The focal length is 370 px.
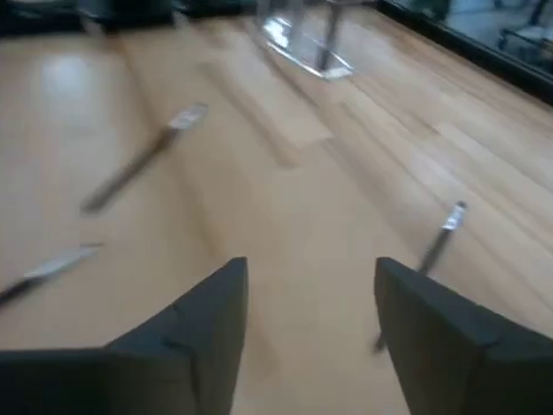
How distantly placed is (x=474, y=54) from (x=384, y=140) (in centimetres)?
24.1

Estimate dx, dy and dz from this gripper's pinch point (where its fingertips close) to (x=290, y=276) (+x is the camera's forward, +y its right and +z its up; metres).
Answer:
(0.114, -0.003, -0.022)

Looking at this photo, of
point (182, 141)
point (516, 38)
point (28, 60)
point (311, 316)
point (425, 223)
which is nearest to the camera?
point (311, 316)

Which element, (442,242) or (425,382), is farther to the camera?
(442,242)

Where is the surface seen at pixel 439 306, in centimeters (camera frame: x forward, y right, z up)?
(7.4, 3.3, -2.0)

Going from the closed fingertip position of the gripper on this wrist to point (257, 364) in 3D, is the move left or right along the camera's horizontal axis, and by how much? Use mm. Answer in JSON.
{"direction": "left", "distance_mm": 21}

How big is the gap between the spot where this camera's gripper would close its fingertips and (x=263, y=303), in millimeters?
107

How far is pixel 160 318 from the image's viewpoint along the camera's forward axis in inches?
2.65

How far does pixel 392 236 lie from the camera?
25.1 cm

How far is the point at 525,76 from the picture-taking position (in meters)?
0.417

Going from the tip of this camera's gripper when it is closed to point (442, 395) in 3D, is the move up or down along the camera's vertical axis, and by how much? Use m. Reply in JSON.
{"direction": "down", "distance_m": 0.017}

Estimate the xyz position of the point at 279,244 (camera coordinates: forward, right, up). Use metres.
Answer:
(0.240, 0.002, -0.024)

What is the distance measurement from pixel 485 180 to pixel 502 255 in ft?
0.267

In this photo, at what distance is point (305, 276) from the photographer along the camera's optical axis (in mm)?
223

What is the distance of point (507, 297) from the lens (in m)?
0.222

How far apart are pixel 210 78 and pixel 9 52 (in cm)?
22.8

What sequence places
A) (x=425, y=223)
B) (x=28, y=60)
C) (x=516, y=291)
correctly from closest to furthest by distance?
(x=516, y=291)
(x=425, y=223)
(x=28, y=60)

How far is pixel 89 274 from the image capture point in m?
0.215

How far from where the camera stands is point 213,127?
12.97 inches

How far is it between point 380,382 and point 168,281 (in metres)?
0.126

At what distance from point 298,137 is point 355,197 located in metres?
0.083

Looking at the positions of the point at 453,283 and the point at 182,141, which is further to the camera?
the point at 182,141

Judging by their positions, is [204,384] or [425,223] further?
[425,223]

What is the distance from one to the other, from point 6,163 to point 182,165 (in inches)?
5.15

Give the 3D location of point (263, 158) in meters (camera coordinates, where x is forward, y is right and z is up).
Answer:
(0.303, -0.011, 0.040)

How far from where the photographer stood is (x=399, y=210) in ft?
0.887

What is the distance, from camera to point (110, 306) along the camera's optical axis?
0.201 m
